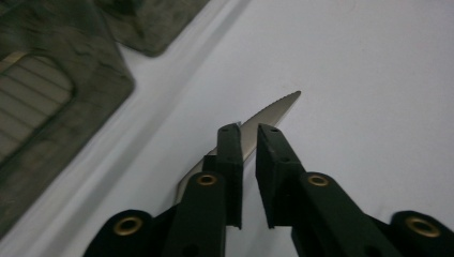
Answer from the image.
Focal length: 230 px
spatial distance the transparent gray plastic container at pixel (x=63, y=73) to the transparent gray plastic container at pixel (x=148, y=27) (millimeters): 64
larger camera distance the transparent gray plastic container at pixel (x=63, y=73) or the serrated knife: serrated knife
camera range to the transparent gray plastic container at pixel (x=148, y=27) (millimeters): 150
